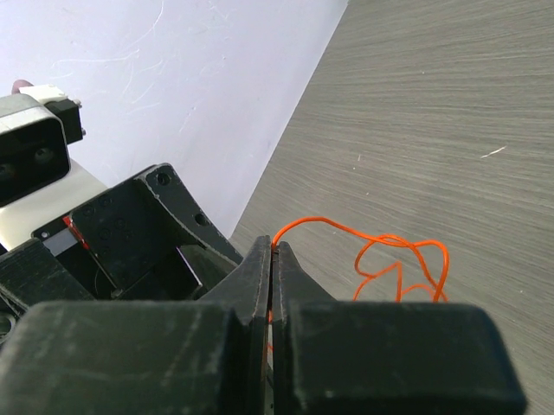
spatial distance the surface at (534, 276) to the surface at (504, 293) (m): 0.028
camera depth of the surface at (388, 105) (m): 0.497
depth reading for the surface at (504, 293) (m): 0.299
